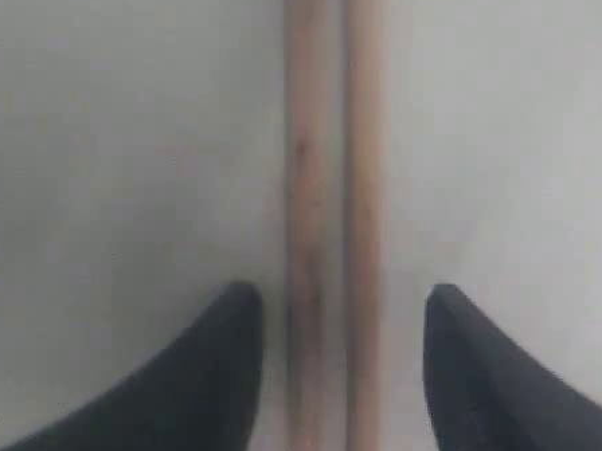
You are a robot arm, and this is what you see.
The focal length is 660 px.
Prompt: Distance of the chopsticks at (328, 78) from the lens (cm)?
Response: 12.3 cm

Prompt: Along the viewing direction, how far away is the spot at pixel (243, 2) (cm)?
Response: 11.4 cm

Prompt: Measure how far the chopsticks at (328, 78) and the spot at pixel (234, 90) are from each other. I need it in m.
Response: 0.018 m

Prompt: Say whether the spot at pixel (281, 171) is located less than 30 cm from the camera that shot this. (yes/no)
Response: yes

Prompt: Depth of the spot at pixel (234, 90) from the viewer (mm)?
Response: 119 mm

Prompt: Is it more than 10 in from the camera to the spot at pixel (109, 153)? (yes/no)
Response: no

